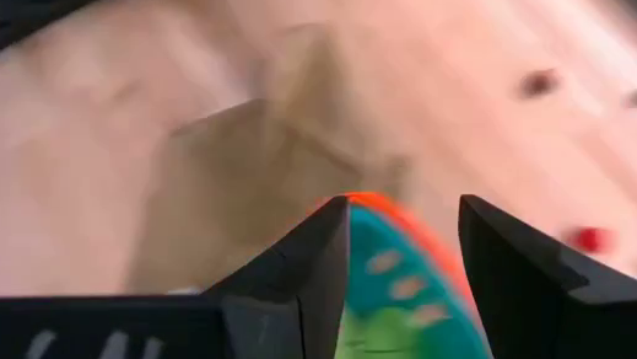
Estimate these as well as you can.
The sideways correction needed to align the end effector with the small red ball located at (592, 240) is 6.9 in right.
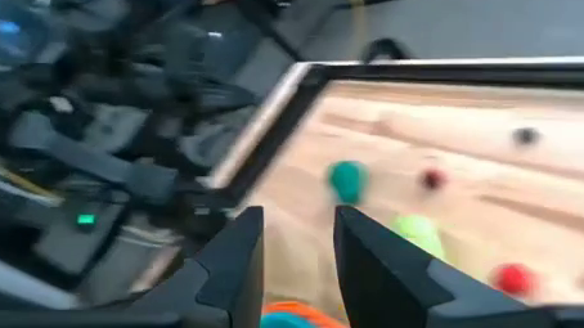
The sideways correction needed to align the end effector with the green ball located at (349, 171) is 3.8 in right.
